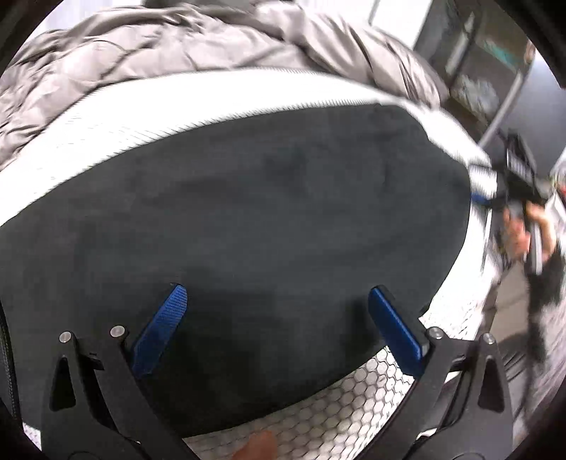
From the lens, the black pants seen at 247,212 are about 176 millimetres away.
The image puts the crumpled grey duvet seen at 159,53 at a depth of 385 millimetres.
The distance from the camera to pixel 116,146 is 230 millimetres.
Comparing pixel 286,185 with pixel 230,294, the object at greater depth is pixel 286,185.
